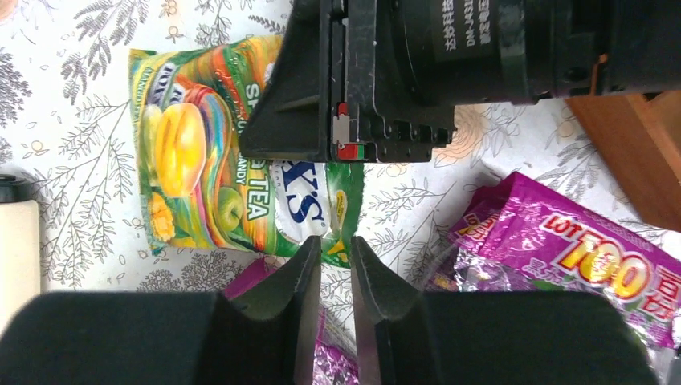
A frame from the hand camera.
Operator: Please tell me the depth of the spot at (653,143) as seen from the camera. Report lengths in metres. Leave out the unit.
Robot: 0.187
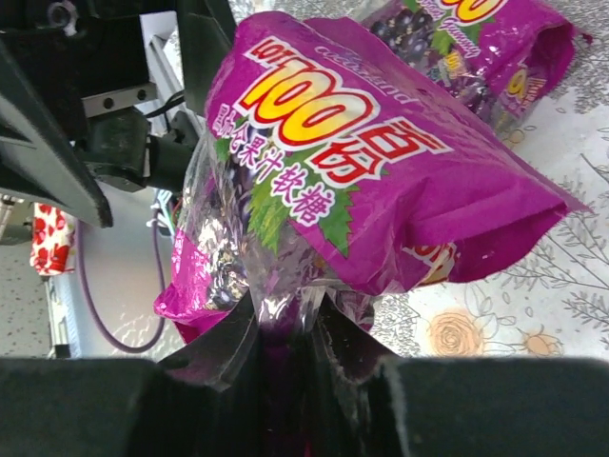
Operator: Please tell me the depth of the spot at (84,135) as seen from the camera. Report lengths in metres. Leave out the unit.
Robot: 0.199
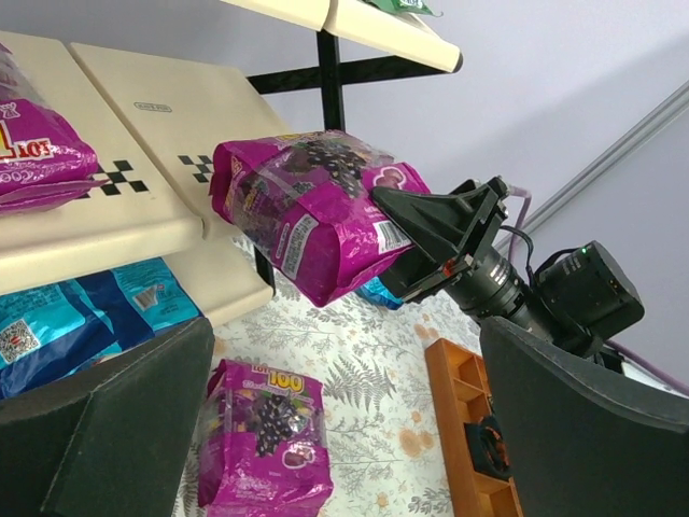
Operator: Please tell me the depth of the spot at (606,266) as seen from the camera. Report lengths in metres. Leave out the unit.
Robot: 0.346
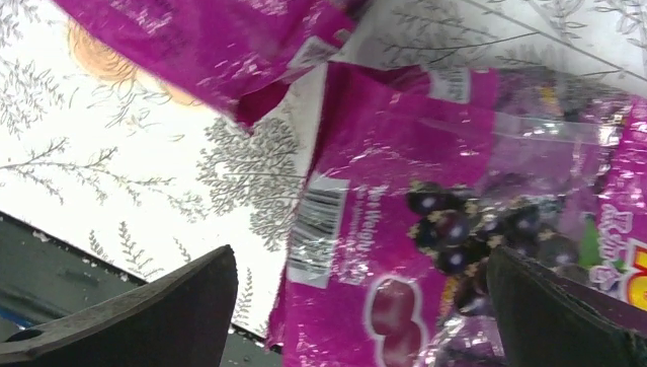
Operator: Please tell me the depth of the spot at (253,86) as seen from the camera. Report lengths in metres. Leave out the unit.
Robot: 0.148
